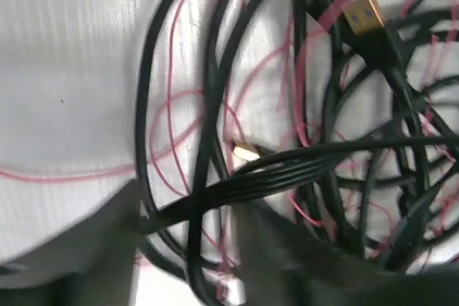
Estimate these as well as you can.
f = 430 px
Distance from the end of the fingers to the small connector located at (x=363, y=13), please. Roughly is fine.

Close to 106mm.

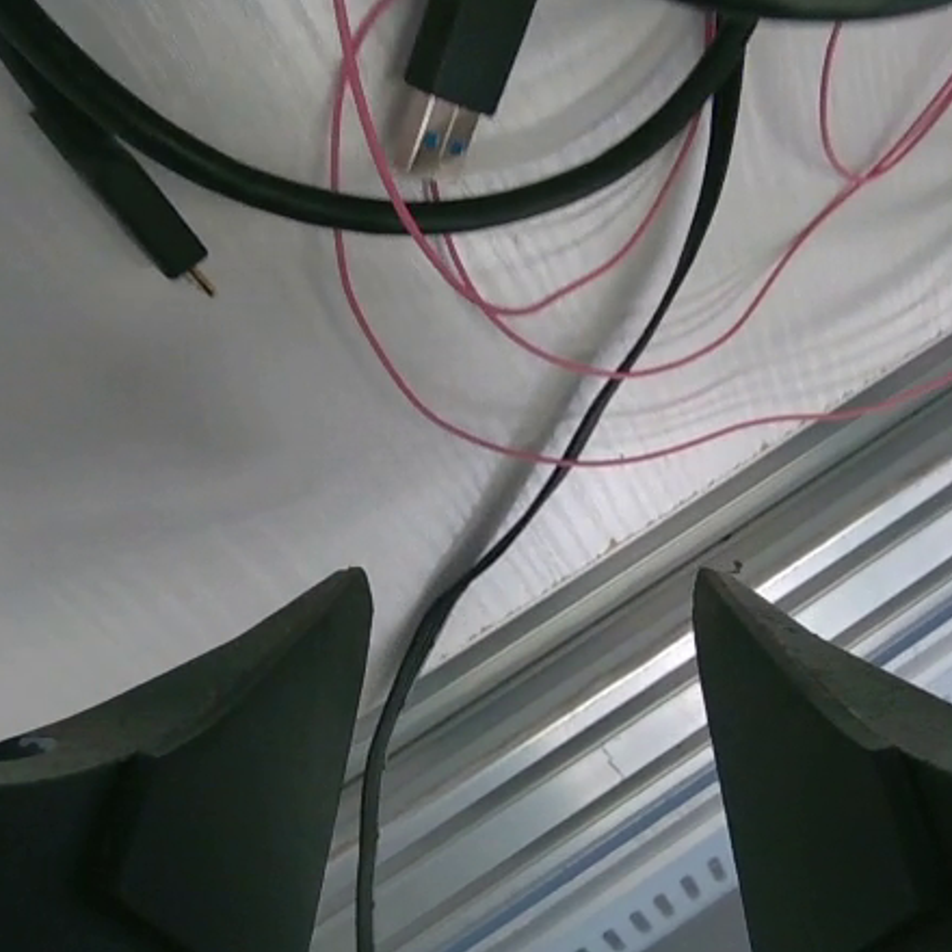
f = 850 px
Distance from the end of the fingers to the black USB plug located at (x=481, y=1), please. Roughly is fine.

Close to 95mm.

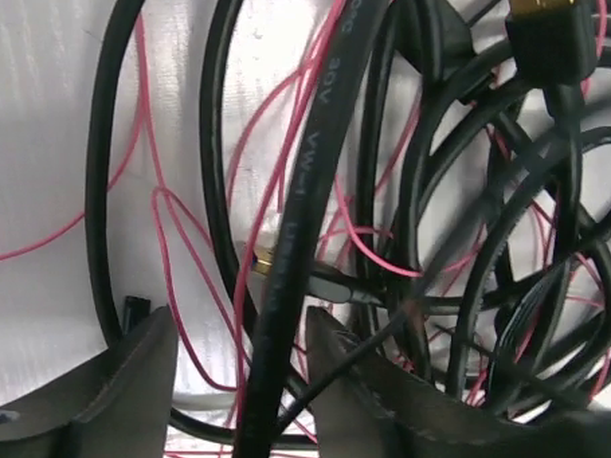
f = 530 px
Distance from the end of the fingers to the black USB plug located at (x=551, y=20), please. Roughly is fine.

Close to 107mm.

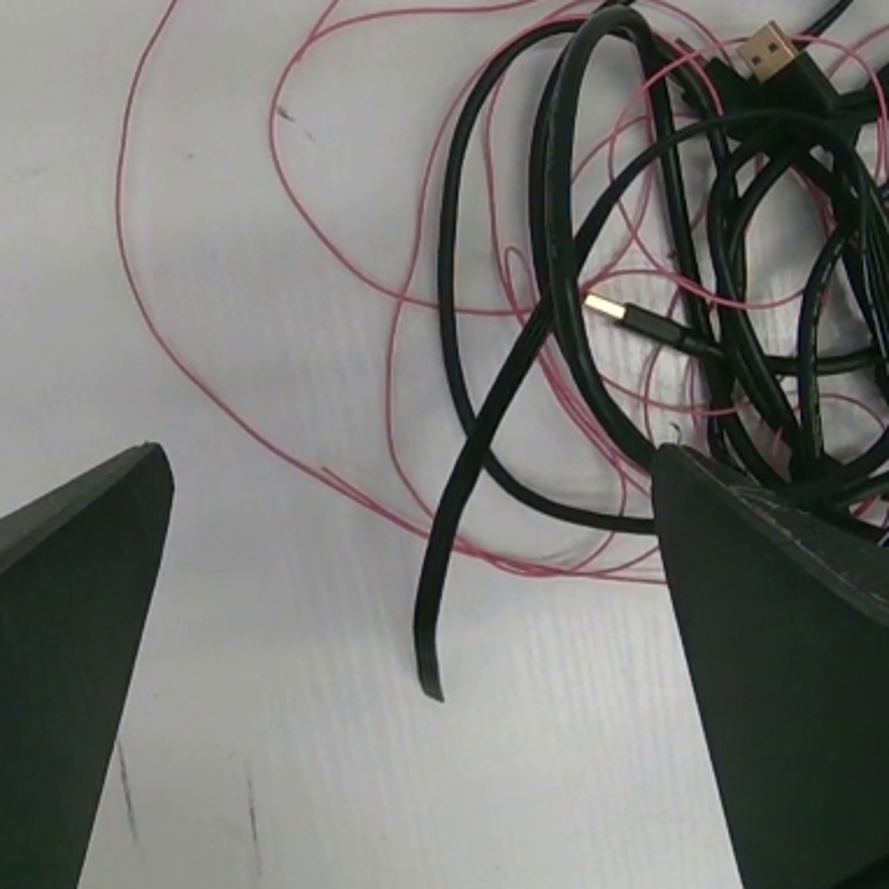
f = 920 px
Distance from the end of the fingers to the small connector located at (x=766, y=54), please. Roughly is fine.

Close to 174mm.

